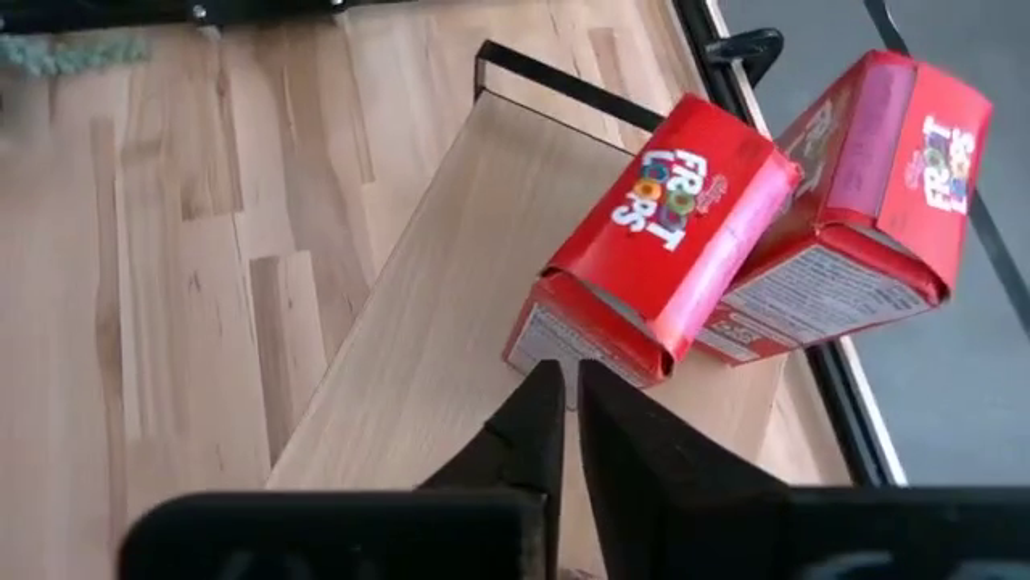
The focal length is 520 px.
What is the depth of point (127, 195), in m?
0.39
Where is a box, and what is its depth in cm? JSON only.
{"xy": [848, 268], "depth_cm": 14.5}
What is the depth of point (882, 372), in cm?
136.0
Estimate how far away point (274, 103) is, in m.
0.43
